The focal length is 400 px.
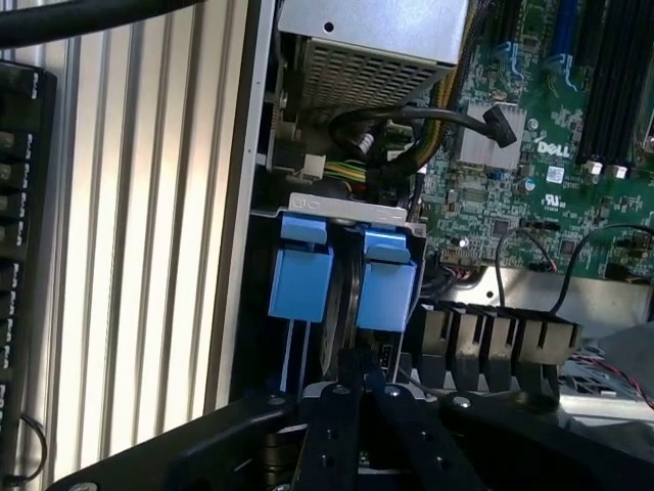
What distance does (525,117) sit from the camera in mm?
281

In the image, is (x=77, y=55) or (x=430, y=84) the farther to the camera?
(x=77, y=55)

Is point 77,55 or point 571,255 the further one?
point 571,255

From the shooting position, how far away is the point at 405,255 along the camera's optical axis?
153 millimetres

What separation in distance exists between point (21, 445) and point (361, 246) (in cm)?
32.7

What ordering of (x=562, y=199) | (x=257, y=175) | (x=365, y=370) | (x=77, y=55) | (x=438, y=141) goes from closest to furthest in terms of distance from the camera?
(x=365, y=370) < (x=257, y=175) < (x=438, y=141) < (x=77, y=55) < (x=562, y=199)

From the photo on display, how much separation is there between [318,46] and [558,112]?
24.0 centimetres

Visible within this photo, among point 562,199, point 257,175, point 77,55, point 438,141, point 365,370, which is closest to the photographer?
point 365,370

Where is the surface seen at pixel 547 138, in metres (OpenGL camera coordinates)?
(0.166, 0.084, -0.300)

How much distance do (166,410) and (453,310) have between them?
0.238 meters

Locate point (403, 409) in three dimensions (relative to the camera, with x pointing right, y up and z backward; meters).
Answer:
(0.019, -0.039, -0.098)

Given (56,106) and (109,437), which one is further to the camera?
(109,437)

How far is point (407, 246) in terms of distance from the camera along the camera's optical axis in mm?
156

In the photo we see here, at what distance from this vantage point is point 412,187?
248mm

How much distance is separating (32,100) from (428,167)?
0.268 meters

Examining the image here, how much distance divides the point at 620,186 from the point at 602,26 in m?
0.119

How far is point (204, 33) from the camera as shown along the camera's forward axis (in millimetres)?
283

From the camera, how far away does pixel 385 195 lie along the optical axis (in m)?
0.237

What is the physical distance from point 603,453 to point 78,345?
334mm

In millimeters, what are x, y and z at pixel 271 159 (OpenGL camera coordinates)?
(-22, 36, -159)

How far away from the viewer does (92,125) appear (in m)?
0.283

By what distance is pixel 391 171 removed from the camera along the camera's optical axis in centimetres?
22.0

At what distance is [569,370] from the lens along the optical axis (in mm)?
274
